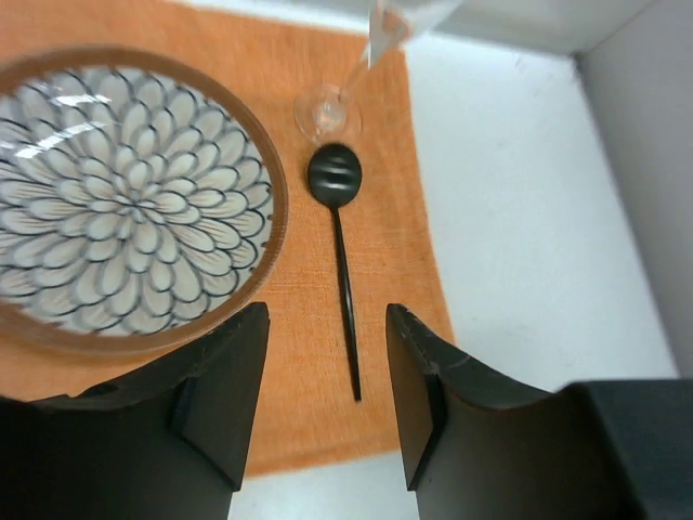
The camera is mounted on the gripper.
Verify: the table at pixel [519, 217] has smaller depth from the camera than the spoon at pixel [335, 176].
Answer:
No
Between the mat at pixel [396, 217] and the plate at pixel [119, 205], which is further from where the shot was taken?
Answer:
The mat
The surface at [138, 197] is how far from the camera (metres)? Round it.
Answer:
0.29 metres
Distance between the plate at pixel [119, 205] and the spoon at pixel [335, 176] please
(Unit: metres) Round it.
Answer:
0.16 metres
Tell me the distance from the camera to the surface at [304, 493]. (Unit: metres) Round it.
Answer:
0.30 metres
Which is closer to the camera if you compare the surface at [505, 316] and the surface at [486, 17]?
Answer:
The surface at [505, 316]
